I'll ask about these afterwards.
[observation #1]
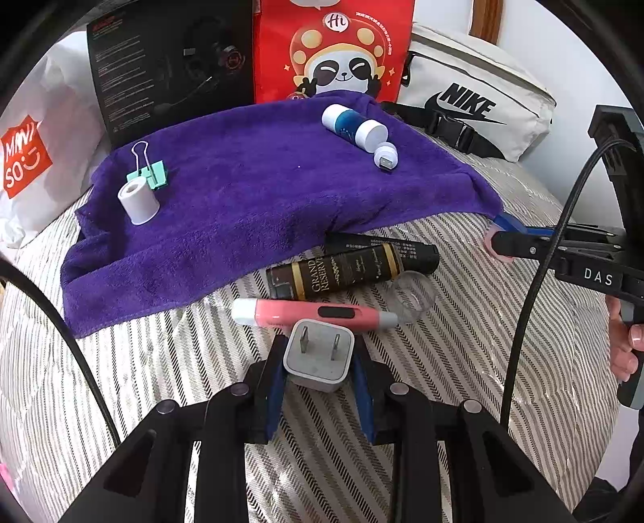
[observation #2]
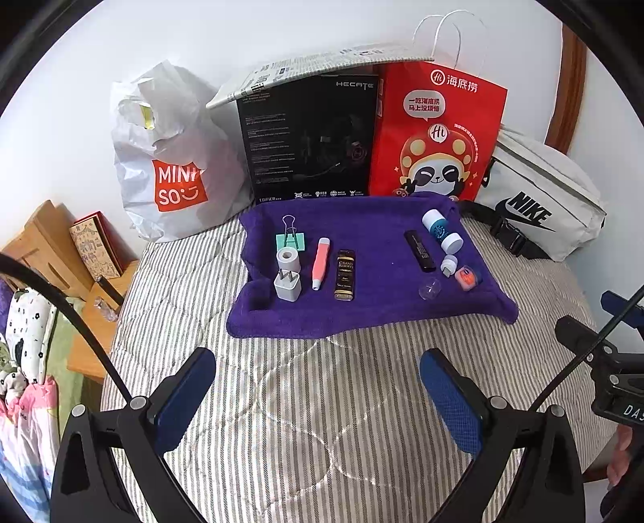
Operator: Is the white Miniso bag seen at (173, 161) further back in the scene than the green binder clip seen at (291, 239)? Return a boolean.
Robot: False
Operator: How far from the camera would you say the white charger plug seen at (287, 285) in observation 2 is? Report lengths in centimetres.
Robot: 29
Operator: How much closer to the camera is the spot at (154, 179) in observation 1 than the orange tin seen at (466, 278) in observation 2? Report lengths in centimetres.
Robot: 12
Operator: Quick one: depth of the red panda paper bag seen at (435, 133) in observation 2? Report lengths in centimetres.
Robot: 32
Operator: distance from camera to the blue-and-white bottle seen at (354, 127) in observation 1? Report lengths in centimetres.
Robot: 22
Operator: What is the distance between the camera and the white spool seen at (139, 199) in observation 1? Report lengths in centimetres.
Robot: 15
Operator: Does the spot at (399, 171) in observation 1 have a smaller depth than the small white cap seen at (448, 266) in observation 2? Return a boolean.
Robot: True
